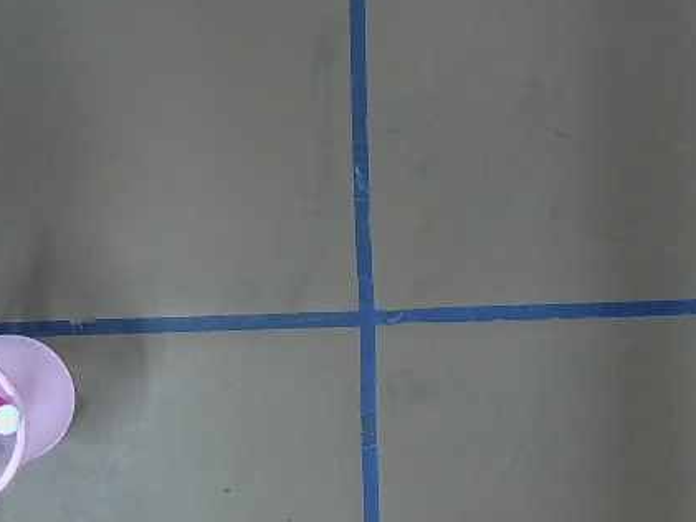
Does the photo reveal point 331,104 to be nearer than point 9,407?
No

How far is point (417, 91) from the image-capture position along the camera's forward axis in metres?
0.501

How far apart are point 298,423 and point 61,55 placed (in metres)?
0.280

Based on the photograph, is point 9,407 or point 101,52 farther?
point 101,52

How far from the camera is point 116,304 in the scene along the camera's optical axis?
0.494 metres

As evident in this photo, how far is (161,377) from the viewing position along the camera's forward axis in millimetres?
495

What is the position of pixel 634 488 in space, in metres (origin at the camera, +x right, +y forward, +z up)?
(0.190, 0.507, -0.151)

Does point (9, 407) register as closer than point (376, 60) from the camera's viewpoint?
Yes

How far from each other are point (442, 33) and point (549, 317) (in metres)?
0.197

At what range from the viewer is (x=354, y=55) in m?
0.499

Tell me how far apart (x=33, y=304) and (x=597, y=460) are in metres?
0.382

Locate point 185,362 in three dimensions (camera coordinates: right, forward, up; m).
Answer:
(-0.105, 0.495, -0.066)

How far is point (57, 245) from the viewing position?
1.614 ft

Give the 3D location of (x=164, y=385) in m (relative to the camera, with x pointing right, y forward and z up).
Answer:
(-0.119, 0.495, -0.081)

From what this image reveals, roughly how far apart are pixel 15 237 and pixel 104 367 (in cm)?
10.1

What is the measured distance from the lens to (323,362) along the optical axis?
499 mm

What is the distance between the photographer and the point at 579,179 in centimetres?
50.6

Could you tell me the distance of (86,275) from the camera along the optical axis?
0.493 metres

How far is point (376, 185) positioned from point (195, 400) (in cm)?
18.2

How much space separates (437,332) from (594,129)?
16.6 centimetres

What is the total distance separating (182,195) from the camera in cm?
49.5
